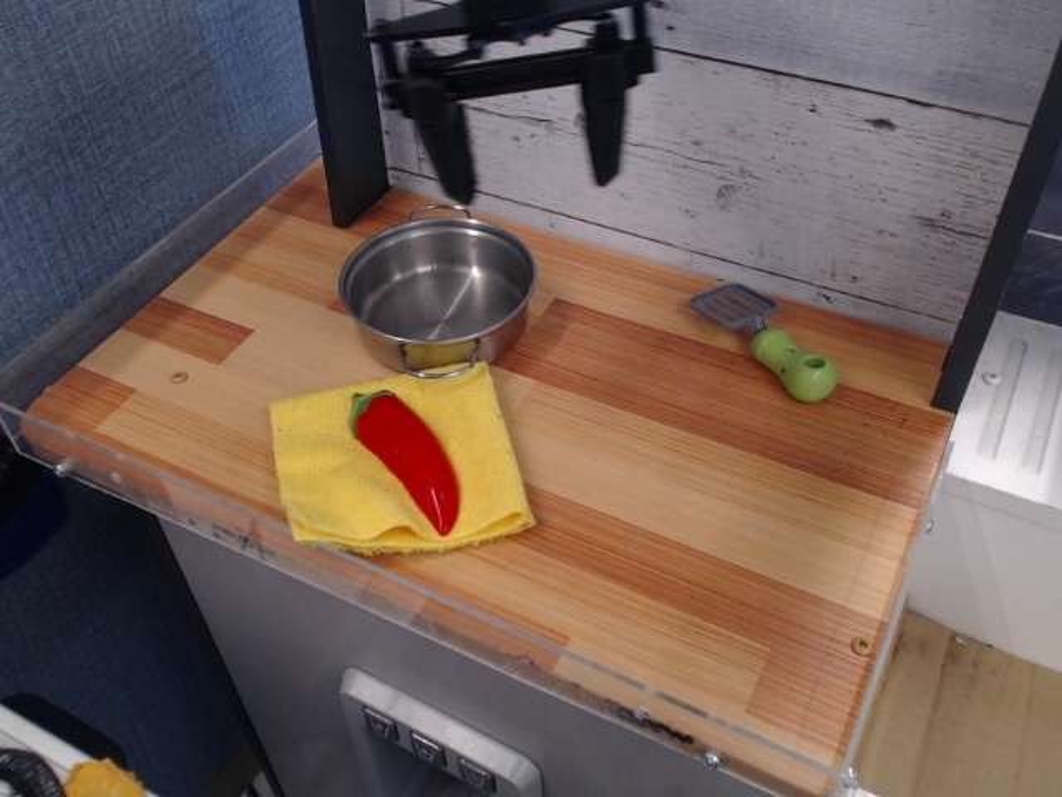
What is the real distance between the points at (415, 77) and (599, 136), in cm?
7.0
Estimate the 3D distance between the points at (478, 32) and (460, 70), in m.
0.022
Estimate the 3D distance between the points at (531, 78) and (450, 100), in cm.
3.1
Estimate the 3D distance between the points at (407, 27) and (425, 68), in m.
0.016
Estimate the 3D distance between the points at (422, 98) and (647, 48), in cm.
8.3
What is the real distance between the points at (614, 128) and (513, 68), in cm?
4.3
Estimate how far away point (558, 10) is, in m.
0.351
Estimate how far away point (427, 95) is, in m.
0.364
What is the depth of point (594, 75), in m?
0.357
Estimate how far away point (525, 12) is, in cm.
34.8
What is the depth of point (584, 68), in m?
0.356
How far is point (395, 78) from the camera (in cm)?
37.3
